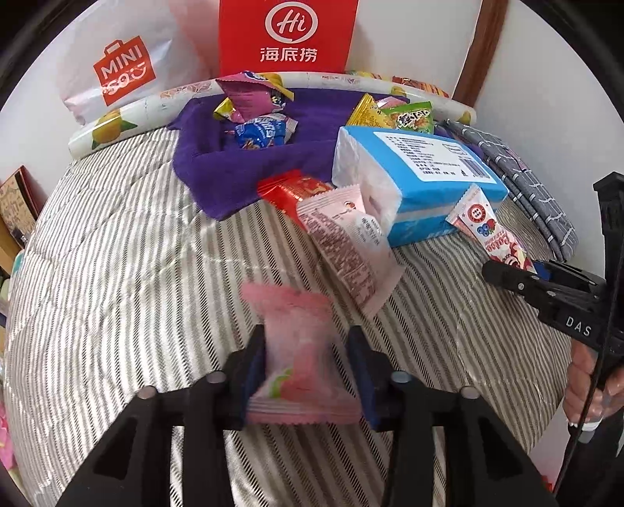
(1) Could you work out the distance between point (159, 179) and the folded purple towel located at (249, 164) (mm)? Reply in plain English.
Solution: Point (159, 179) and the folded purple towel located at (249, 164) sit about 114 millimeters from each other.
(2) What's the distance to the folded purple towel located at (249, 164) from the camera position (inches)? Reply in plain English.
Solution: The folded purple towel located at (249, 164) lies at roughly 6.3 inches from the camera.
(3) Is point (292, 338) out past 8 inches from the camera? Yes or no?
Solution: No
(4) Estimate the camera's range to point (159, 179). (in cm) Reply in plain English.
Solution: In this image, the depth of point (159, 179) is roughly 19.5 centimeters.
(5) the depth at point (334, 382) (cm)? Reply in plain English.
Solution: The camera sees point (334, 382) at a depth of 10.8 centimeters.
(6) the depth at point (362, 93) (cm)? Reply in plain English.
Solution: Point (362, 93) sits 31.7 centimeters from the camera.
